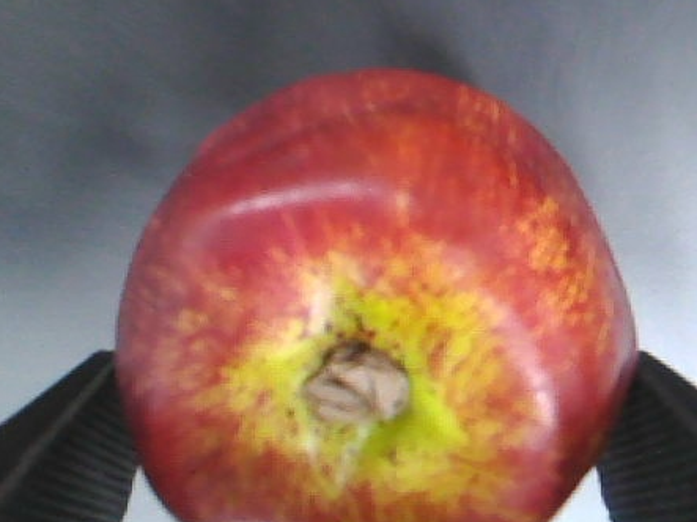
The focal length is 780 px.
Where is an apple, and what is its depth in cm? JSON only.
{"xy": [376, 345], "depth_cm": 9.8}
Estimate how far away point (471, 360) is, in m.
0.097
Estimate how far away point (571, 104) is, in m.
0.198
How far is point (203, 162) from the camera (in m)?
0.104
